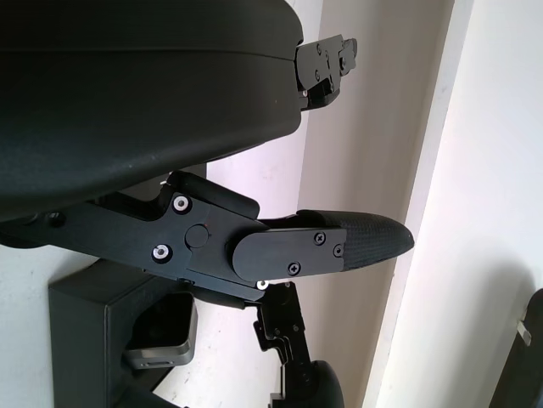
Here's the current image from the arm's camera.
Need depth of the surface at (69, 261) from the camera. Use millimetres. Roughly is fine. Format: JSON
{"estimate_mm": 165}
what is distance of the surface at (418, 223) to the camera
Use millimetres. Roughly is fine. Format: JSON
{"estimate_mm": 380}
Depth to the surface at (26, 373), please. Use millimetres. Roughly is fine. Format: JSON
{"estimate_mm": 154}
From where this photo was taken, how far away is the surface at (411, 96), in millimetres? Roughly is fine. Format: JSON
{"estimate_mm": 375}
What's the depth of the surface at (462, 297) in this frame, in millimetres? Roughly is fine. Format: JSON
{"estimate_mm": 418}
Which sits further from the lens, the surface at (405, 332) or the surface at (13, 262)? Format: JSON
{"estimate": "surface at (405, 332)"}
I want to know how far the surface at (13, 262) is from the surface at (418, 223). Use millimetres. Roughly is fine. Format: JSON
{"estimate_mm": 367}
